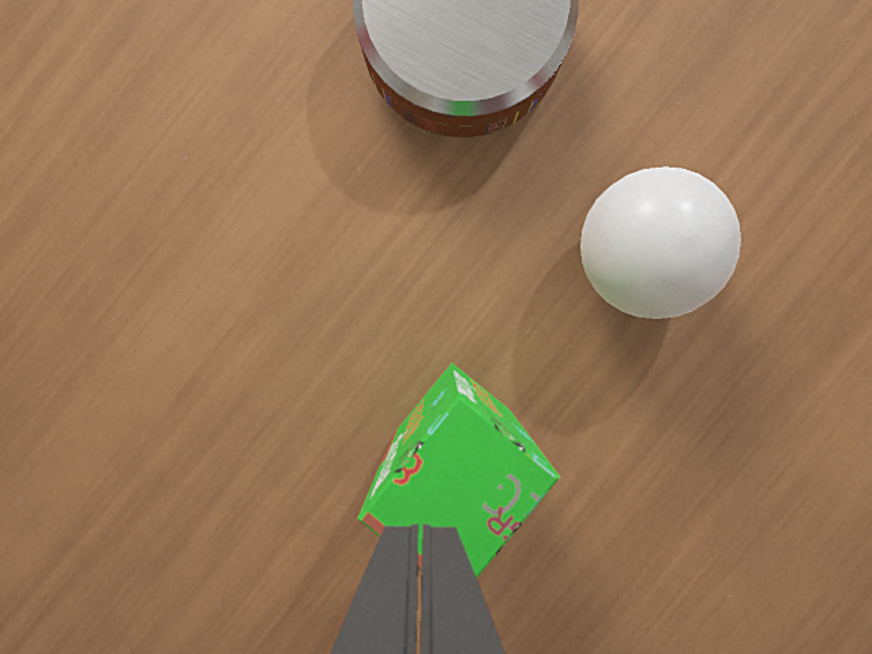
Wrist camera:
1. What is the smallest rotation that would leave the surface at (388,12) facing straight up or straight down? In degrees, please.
0 degrees.
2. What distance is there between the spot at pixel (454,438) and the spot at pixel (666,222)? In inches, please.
4 inches.
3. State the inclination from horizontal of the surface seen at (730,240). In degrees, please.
40 degrees.
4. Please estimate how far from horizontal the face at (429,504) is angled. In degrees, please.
0 degrees.
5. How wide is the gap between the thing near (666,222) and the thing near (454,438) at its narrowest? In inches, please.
2 inches.
